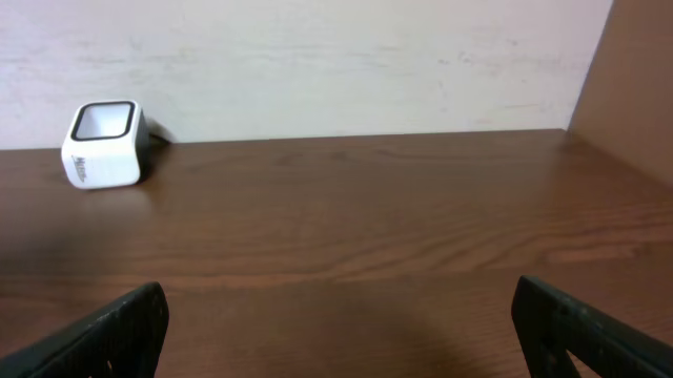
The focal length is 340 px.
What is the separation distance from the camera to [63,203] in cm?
42.2

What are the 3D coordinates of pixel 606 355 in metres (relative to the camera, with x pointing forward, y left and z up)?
(0.064, -0.052, -0.032)

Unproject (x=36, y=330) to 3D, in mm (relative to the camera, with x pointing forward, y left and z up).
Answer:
(271, 238, -114)

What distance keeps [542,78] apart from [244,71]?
48.8 cm

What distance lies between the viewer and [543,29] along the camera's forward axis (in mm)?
525

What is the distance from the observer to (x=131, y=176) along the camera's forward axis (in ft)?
1.470

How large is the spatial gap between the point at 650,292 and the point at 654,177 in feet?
0.861

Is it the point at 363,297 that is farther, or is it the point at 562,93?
the point at 562,93

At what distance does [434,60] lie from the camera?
0.538 m

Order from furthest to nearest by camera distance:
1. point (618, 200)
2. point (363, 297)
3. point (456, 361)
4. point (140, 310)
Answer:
1. point (618, 200)
2. point (363, 297)
3. point (456, 361)
4. point (140, 310)

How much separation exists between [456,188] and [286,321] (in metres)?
0.288

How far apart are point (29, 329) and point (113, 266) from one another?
2.97 inches

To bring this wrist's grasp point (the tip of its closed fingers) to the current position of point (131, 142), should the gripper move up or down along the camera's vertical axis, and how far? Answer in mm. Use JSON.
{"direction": "up", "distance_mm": 93}

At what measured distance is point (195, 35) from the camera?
1.615 ft

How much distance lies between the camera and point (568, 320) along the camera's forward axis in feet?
0.241

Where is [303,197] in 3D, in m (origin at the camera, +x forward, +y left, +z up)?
(0.432, 0.038, -0.013)

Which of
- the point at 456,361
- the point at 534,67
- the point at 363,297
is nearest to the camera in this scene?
the point at 456,361

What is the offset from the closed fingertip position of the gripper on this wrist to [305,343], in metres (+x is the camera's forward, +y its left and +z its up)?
(0.167, 0.021, -0.085)

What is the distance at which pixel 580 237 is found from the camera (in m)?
0.368

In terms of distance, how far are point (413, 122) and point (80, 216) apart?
50.0 cm

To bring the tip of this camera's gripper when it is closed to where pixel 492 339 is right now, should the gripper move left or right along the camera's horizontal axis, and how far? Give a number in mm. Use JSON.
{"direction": "right", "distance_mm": 124}

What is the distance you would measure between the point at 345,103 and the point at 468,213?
0.272m

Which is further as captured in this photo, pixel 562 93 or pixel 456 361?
pixel 562 93

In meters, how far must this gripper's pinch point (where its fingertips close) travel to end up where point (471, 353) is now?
0.211

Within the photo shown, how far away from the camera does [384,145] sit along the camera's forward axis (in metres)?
0.564

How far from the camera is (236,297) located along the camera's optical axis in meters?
0.299

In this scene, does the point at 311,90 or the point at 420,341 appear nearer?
the point at 420,341
